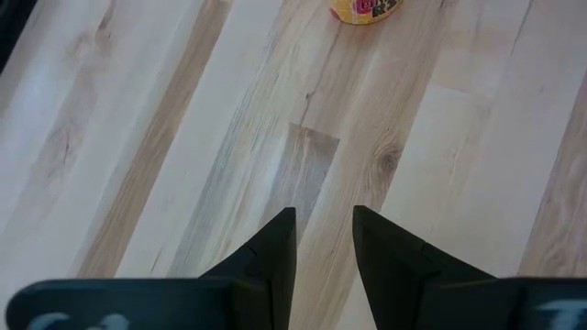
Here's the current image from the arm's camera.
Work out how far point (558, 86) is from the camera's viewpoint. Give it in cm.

About 19.1 cm from the camera.

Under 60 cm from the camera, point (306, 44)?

Yes

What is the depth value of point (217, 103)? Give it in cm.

It's 24.6 cm away.

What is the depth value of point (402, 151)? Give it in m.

I'd estimate 0.206 m.

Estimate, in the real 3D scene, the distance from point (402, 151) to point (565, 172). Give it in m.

About 0.097 m, straight-line.

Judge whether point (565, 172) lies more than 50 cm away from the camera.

No

